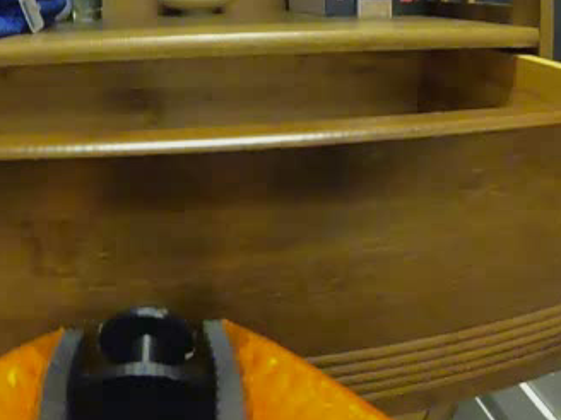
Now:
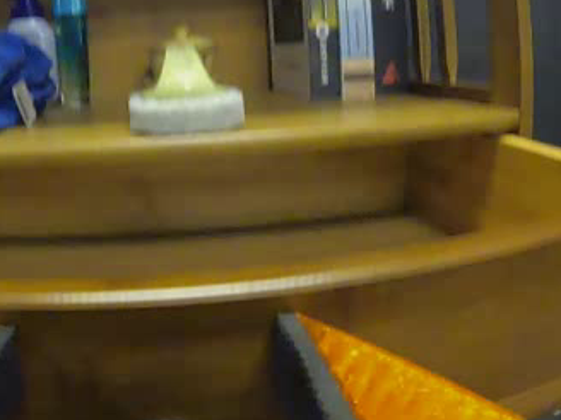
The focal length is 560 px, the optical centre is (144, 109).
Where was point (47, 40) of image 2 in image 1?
out of view
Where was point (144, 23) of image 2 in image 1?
out of view
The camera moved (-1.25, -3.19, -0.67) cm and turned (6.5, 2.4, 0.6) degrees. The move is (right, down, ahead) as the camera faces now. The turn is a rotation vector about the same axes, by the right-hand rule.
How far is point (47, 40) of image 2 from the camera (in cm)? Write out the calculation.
Match in image 1: out of view, so can't triangulate
Estimated depth ≈ 63.2 cm
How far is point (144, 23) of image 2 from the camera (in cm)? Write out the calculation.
Match in image 1: out of view, so can't triangulate
Estimated depth ≈ 72.2 cm
